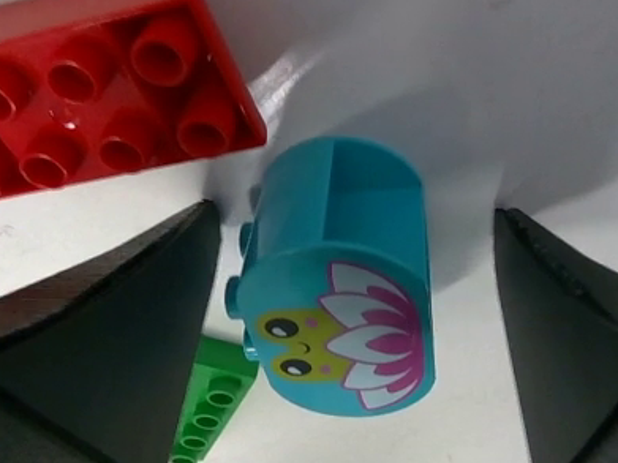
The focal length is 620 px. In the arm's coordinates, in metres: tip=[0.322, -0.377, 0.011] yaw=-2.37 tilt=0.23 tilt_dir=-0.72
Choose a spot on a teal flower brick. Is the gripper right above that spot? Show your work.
Teal flower brick: pixel (334, 272)
Spot straight below the gripper: (354, 214)
Gap right in the image ≈ -0.002 m
Gap up in the image ≈ 0.017 m, after correcting for the viewing angle (in raw pixels, the point is below the landing spot)
Image right, in the arm's axes = (cos(yaw), sin(yaw)) = (cos(-2.37), sin(-2.37)) = (-0.717, -0.697)
Image up, in the arm's axes = (-sin(yaw), cos(yaw)) = (0.697, -0.717)
Move = gap right × image right + gap up × image up = -0.002 × (-0.717, -0.697) + 0.017 × (0.697, -0.717) = (0.013, -0.011) m
Target = tip + move = (0.322, -0.377) + (0.013, -0.011) = (0.335, -0.388) m
Distance to move = √(0.013² + (-0.011)²) = 0.017 m
Lined up (within 0.02 m)? 0.017 < 0.02, so yes
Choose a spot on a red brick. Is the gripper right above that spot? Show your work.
Red brick: pixel (73, 82)
Spot straight below the gripper: (354, 214)
Gap right in the image ≈ -0.045 m
Gap up in the image ≈ 0.050 m
Image right, in the arm's axes = (cos(yaw), sin(yaw)) = (cos(-2.37), sin(-2.37)) = (-0.717, -0.697)
Image up, in the arm's axes = (-sin(yaw), cos(yaw)) = (0.697, -0.717)
Move = gap right × image right + gap up × image up = -0.045 × (-0.717, -0.697) + 0.050 × (0.697, -0.717) = (0.067, -0.004) m
Target = tip + move = (0.322, -0.377) + (0.067, -0.004) = (0.389, -0.381) m
Distance to move = √(0.067² + (-0.004)²) = 0.067 m
Lined up (within 0.02 m)? 0.067 ≥ 0.02, so no
